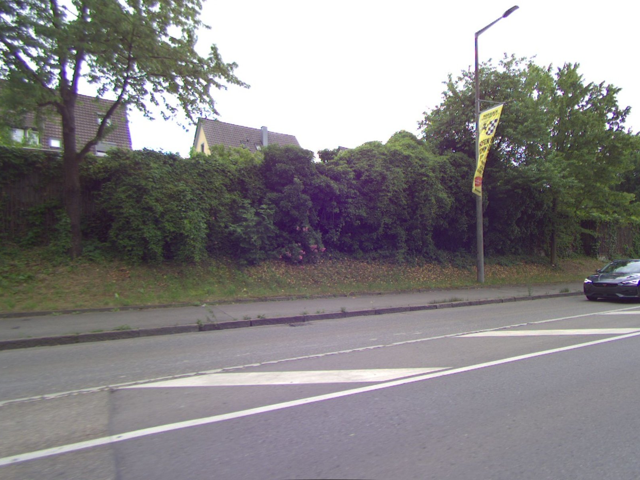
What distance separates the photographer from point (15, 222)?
1218cm

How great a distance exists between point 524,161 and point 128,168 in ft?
59.1

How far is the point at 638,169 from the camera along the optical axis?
34.4m

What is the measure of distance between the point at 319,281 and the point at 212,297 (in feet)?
13.3

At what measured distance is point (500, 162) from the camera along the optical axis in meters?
18.7

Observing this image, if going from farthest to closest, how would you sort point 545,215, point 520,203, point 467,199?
point 545,215 → point 520,203 → point 467,199

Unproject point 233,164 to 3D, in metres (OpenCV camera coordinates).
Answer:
(-3.04, -2.56, 13.96)

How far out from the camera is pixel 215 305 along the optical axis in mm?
10519

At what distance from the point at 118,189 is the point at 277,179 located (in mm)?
5134

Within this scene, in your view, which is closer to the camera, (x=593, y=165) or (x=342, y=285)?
(x=342, y=285)

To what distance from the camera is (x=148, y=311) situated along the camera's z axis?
31.3 ft

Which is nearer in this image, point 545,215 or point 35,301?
point 35,301

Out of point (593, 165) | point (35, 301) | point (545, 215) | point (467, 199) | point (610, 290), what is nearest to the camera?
point (35, 301)

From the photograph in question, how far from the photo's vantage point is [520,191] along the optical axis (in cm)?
2001

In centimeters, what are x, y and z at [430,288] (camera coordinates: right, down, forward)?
(429, 179, 1510)

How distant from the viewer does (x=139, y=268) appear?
39.3 ft

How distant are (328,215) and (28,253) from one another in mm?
9729

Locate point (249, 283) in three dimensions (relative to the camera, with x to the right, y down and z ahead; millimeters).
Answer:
(-2223, 1333, 12501)

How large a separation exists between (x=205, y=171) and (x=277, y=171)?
246 centimetres

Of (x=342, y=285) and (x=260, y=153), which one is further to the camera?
(x=260, y=153)

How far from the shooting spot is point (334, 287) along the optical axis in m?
13.4

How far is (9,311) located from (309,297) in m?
7.24

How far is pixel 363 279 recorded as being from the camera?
14871mm
